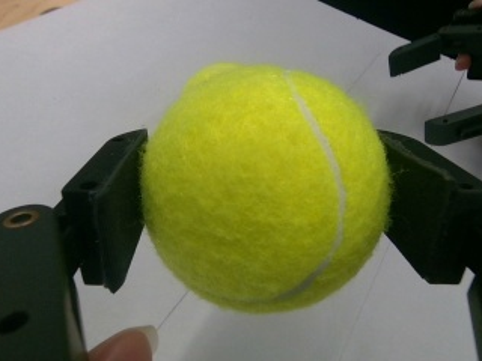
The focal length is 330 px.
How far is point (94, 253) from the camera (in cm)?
7.9
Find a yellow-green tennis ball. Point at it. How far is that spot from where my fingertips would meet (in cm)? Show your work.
Where the fingertips would meet: pixel (252, 166), depth ~ 10.8 cm
Yellow-green tennis ball: pixel (265, 176), depth ~ 7.3 cm
Forward = object depth - fingertip depth = 7.3 - 10.8 = -3.5 cm
Right of the fingertips ~ 0.2 cm
Down from the fingertips ~ 0.4 cm
Total distance = sqrt(forward**2 + right**2 + down**2) = sqrt((-3.5)**2 + 0.2**2 + 0.4**2) = 3.5 cm
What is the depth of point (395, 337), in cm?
19.5
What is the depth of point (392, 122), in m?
0.32
